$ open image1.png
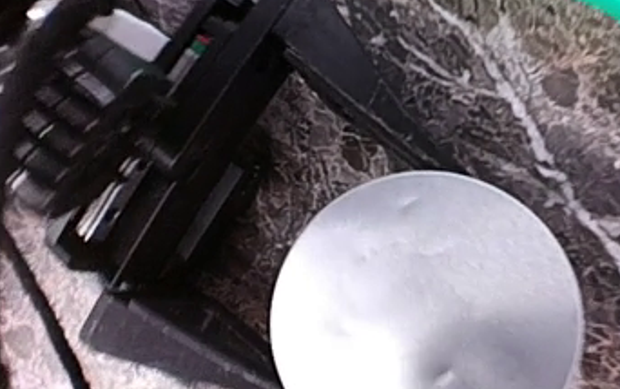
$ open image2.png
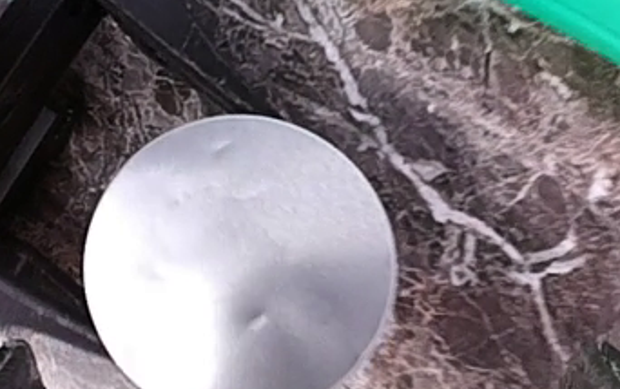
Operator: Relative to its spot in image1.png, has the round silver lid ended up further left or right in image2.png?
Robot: left
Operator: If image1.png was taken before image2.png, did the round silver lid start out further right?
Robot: yes
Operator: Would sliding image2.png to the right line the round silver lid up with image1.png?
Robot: yes
